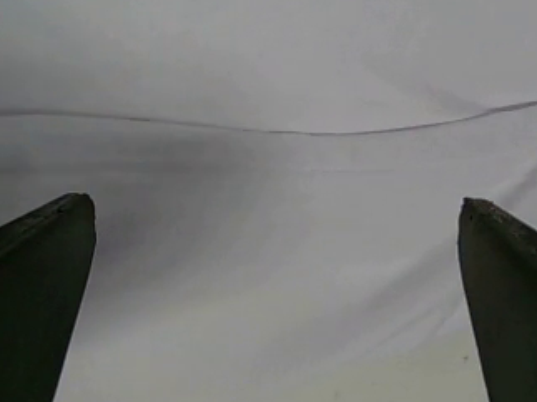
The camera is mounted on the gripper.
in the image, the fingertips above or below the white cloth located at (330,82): Below.
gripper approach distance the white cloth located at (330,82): 4 inches.
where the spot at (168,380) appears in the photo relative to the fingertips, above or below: Below.
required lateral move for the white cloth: Right.
